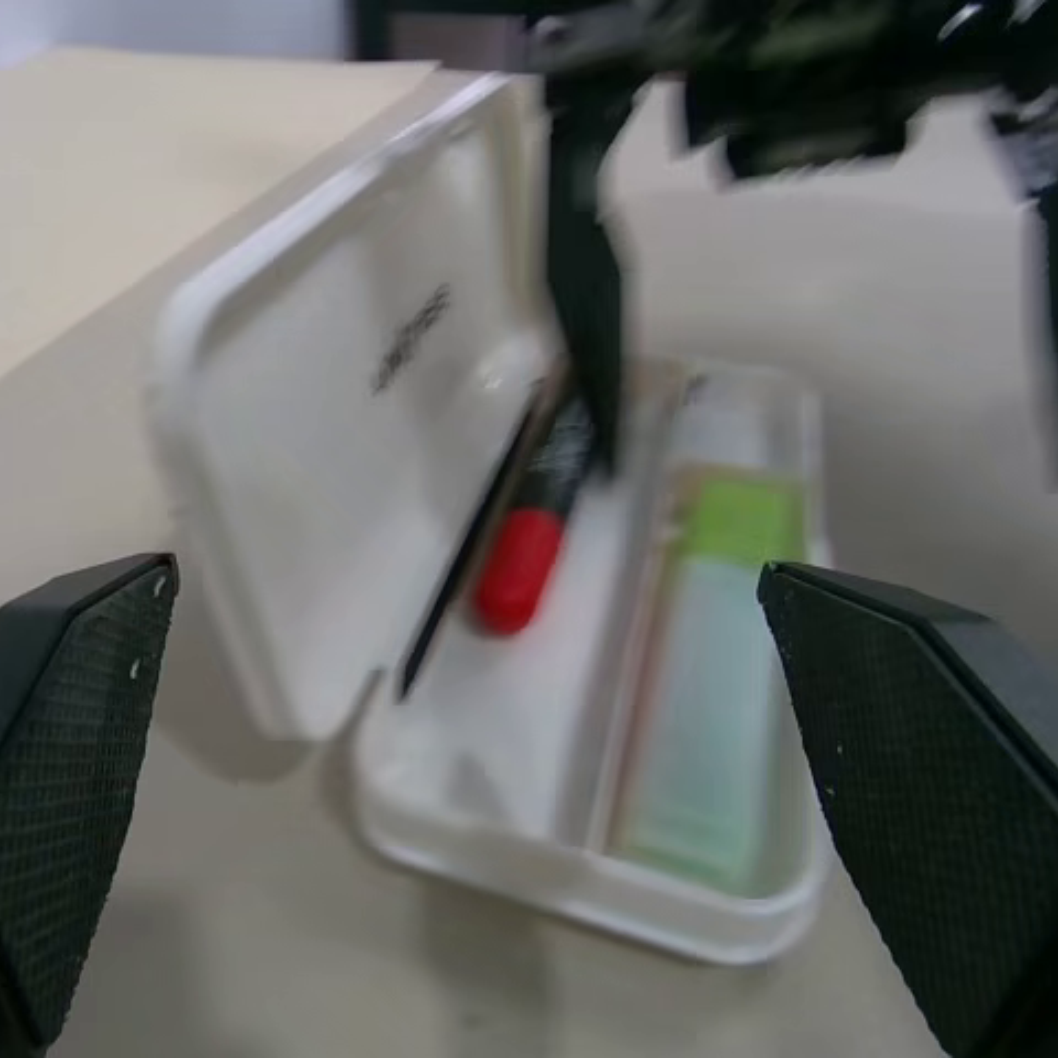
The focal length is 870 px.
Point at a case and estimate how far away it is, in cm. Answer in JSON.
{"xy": [353, 362], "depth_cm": 16.5}
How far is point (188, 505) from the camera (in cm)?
12.5
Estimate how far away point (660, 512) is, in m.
0.225
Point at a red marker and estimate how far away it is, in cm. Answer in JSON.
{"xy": [525, 552], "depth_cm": 19.9}
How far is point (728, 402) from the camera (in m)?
0.260
